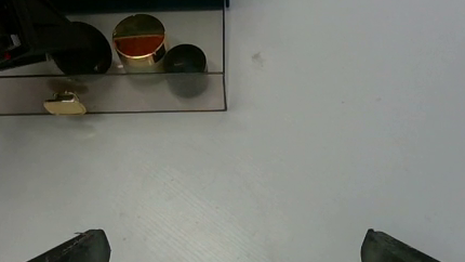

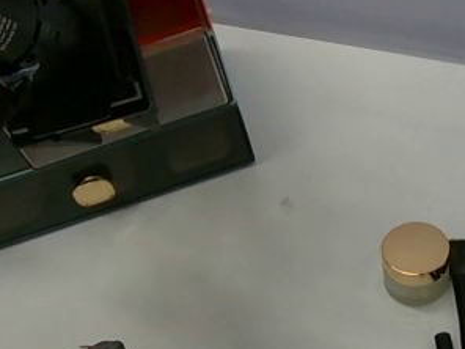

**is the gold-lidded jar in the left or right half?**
right

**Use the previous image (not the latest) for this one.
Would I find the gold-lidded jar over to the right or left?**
left

